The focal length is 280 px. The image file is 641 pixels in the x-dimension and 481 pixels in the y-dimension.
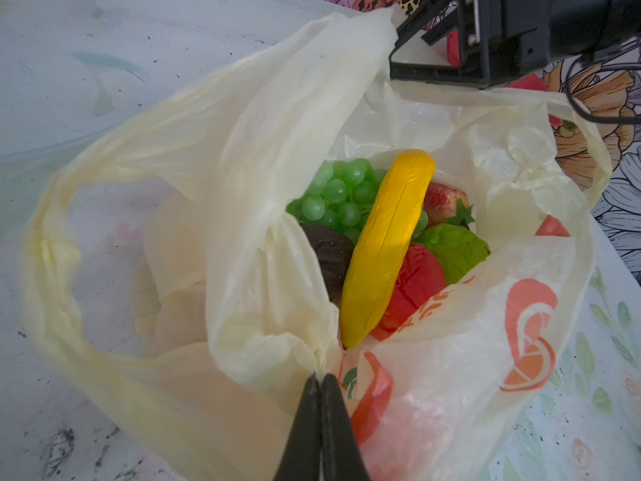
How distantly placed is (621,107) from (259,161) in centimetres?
73.2

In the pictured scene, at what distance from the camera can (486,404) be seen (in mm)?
101

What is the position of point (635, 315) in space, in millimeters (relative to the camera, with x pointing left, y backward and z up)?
(-483, -431, -107)

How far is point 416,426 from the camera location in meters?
0.087

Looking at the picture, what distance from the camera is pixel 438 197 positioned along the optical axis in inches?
9.96

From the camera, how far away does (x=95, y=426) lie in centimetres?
15.4

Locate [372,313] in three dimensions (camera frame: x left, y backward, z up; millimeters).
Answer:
(-33, -179, -43)

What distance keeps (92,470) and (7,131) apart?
0.210 metres

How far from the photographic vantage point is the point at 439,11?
171 millimetres

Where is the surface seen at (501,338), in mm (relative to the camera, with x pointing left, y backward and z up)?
(-71, -111, -36)

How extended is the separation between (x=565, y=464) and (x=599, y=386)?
0.404 feet

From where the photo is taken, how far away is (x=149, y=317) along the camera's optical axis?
0.182 meters

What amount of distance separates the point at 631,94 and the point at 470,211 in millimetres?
523

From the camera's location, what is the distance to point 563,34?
0.165 m

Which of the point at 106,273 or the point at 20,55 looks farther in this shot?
the point at 20,55

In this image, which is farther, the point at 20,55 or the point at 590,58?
the point at 20,55

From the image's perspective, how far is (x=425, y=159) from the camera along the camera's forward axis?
21.5 centimetres

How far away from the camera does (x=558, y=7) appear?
0.157 meters

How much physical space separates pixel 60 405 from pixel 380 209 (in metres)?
0.210

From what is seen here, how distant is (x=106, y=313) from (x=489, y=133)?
0.301 meters

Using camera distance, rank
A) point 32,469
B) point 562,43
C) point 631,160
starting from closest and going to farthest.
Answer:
point 32,469 → point 562,43 → point 631,160

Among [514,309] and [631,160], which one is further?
[631,160]

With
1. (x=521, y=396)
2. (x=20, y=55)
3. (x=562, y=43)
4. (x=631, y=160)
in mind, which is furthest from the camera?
(x=631, y=160)
